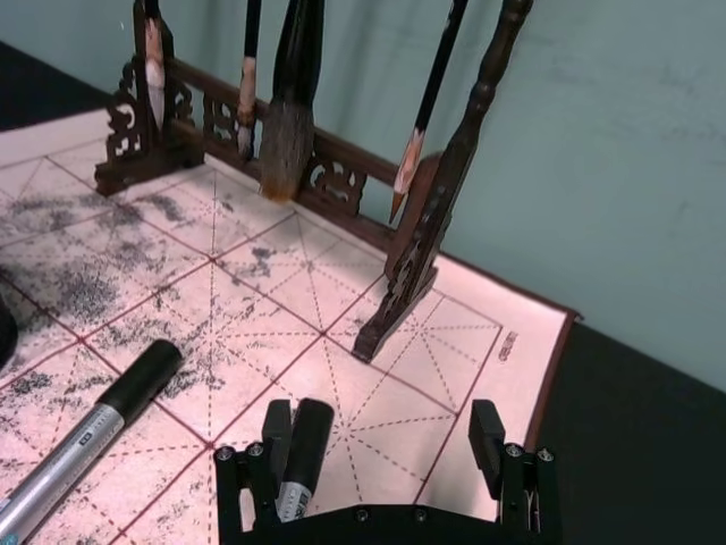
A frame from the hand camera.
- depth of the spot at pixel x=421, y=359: 0.30 metres.
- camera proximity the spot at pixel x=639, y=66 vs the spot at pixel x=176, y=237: The spot at pixel x=639, y=66.
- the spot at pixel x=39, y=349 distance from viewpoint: 0.24 metres.
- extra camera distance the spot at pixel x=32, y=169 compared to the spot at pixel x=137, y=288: 0.07 metres.
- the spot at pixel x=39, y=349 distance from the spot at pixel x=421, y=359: 0.22 metres.
